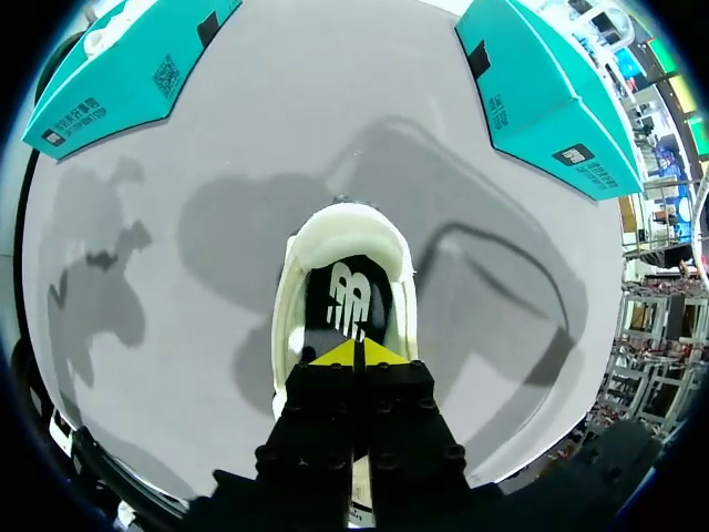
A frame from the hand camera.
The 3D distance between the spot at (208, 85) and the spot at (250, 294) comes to twenty-five centimetres.
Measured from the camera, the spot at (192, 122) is eighteen centimetres away.
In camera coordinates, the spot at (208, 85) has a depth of eighteen centimetres.
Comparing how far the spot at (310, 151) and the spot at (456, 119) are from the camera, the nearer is the spot at (310, 151).
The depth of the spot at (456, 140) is twenty-three centimetres.
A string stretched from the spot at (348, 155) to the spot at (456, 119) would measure fifteen centimetres.
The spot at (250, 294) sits nineteen centimetres from the camera.
